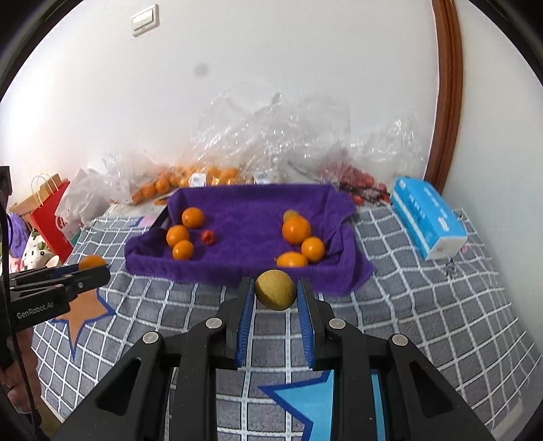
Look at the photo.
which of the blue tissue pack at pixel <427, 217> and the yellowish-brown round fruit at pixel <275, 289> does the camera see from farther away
blue tissue pack
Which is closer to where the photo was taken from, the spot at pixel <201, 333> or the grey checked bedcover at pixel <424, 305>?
spot at pixel <201, 333>
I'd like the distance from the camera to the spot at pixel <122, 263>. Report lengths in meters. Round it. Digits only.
0.30
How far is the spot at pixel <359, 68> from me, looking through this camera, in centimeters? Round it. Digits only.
35
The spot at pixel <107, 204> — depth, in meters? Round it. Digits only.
0.53
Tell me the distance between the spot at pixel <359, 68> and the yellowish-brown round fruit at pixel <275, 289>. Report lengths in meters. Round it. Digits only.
0.52
